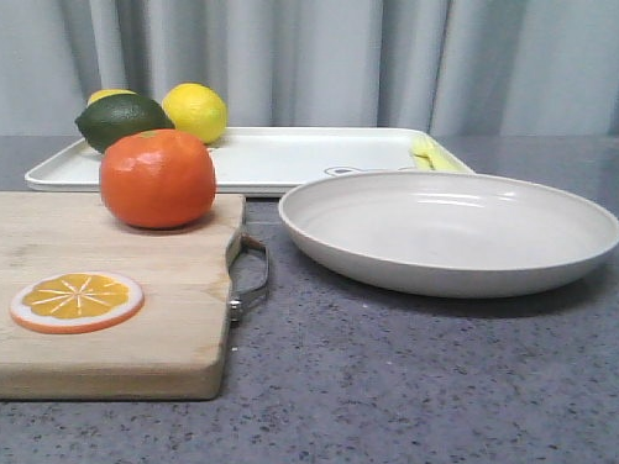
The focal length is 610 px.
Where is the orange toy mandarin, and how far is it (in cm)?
(152, 178), 34.3 cm
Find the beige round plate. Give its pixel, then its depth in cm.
(524, 231), 40.6 cm
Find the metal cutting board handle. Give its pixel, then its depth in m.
(241, 242), 0.378 m
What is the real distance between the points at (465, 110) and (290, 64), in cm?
23.2
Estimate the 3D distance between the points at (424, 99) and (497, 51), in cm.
11.8
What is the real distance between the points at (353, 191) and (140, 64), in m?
0.494
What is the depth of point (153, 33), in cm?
73.3
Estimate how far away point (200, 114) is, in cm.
64.5
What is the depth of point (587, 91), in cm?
75.9
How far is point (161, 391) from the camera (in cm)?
23.3
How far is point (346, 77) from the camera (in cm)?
73.2
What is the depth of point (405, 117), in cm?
75.1
